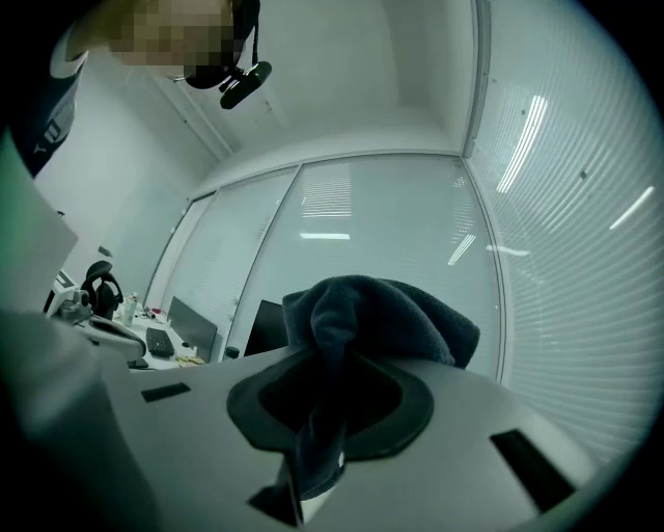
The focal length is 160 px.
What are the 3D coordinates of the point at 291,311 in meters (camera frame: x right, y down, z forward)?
(-0.032, 0.037, 0.114)

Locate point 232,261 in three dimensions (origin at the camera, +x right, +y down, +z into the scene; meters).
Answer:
(-0.708, -0.006, 1.001)

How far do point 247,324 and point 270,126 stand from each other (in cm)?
287.9

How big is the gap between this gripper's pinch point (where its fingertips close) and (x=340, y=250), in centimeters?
68.1

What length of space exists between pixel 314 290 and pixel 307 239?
79.1 cm

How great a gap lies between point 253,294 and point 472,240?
45.78 inches

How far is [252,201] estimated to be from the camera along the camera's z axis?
1.26 meters

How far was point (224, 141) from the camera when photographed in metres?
2.22

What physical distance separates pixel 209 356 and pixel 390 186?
4.865 ft

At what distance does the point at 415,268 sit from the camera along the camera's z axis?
62.9 centimetres

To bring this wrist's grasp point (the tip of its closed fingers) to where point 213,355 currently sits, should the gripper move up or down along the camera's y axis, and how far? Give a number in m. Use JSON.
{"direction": "down", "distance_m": 0.501}

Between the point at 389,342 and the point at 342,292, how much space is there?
41 mm

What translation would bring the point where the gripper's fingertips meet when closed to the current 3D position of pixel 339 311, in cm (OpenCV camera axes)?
(1.1, -2.4, -1.7)

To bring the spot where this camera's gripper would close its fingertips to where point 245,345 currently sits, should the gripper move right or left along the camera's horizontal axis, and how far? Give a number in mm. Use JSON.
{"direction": "left", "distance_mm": 449}

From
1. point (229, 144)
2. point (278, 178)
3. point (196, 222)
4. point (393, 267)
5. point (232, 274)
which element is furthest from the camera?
point (229, 144)

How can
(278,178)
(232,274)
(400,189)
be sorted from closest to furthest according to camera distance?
1. (400,189)
2. (232,274)
3. (278,178)

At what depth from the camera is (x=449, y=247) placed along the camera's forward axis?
0.61 metres

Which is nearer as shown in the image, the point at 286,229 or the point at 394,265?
the point at 394,265

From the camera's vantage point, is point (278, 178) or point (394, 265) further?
point (278, 178)

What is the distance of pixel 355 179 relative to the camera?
972mm

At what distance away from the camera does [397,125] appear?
1.13m

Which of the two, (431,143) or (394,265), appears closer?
(394,265)

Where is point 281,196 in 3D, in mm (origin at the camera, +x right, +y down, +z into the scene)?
(-396, -507, 1131)

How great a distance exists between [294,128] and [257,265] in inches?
86.26

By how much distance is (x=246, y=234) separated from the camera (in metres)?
1.08

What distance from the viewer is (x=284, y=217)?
3.323ft

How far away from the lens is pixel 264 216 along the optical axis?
43.04 inches
